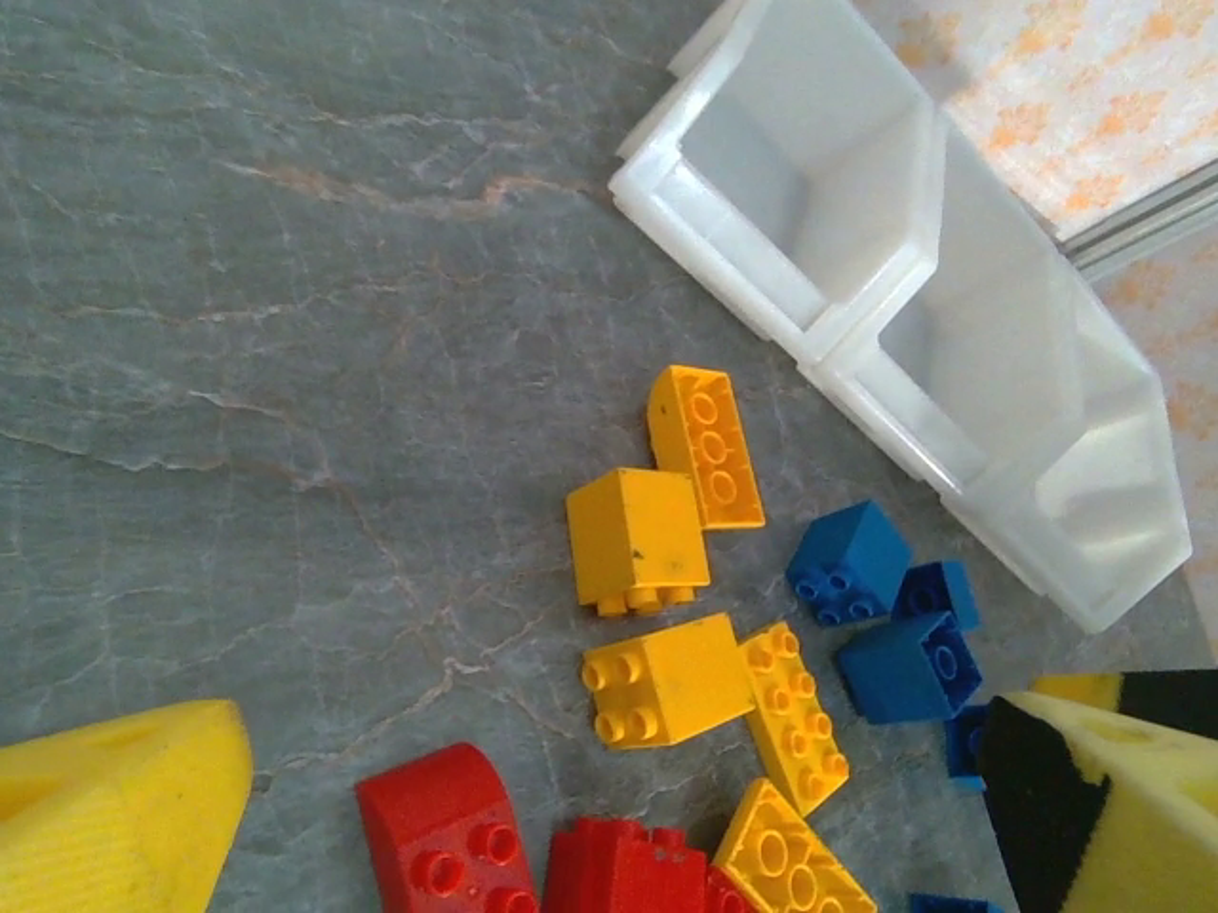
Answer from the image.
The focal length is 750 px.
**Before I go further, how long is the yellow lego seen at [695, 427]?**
Approx. 6.3 cm

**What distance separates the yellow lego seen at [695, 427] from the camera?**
Approx. 28.7 cm

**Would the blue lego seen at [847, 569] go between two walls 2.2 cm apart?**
No

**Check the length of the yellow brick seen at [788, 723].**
Approx. 6.2 cm

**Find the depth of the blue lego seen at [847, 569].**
Approx. 29.6 cm

